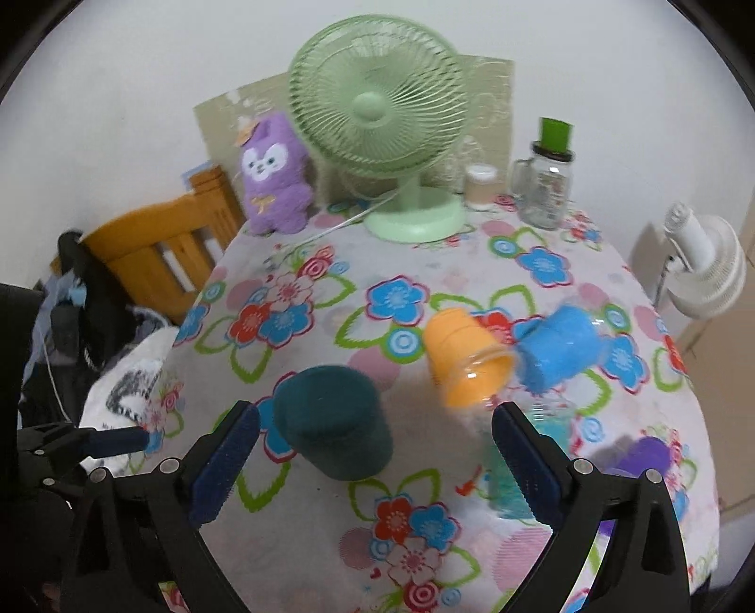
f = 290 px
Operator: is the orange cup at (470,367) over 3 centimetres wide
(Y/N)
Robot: Y
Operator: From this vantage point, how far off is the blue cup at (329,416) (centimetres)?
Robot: The depth is 14.9 centimetres.
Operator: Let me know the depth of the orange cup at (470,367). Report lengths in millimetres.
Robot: It's roughly 203 millimetres from the lens.
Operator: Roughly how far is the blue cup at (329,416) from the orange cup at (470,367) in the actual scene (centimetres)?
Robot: That's roughly 11.1 centimetres.
